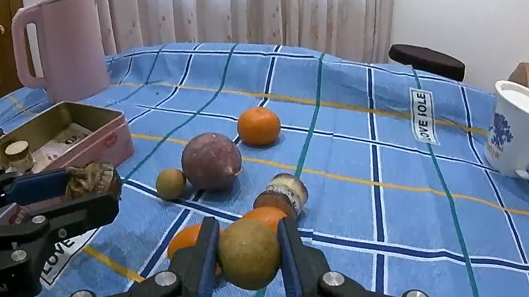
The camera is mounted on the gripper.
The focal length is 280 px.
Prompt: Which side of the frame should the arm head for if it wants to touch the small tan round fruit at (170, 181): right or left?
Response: left

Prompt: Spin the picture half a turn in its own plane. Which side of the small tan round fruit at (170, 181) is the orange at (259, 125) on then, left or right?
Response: left

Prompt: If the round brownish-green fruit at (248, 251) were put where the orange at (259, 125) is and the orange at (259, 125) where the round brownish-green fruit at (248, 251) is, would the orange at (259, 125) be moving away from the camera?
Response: no

